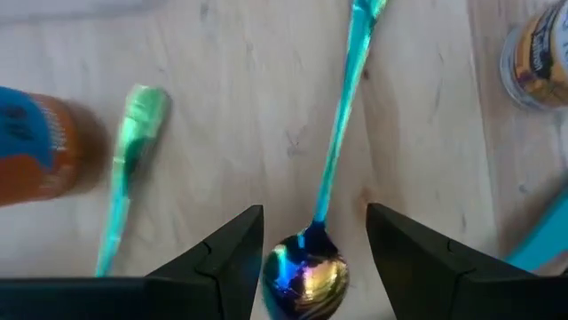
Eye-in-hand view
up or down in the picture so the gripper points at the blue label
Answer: up
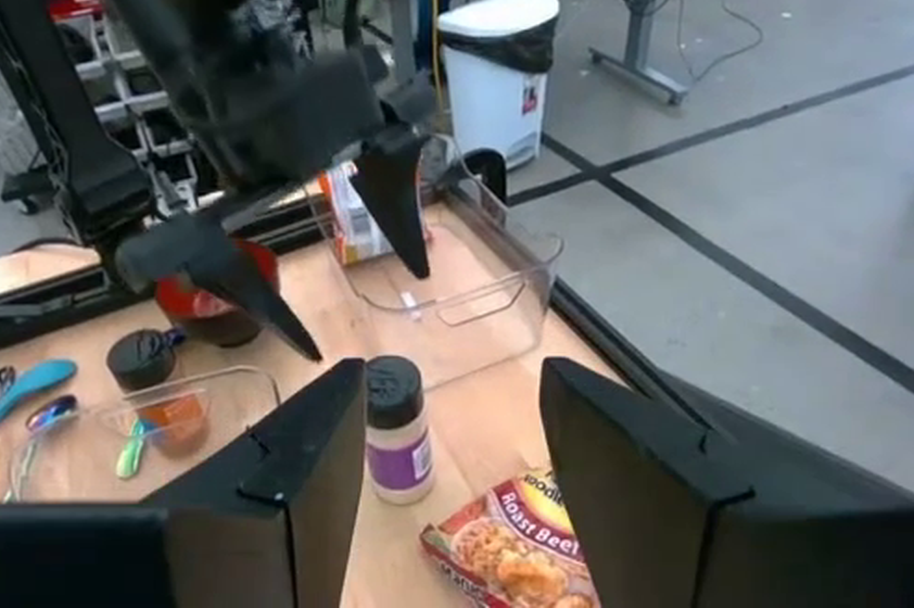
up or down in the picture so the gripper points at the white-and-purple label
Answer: down
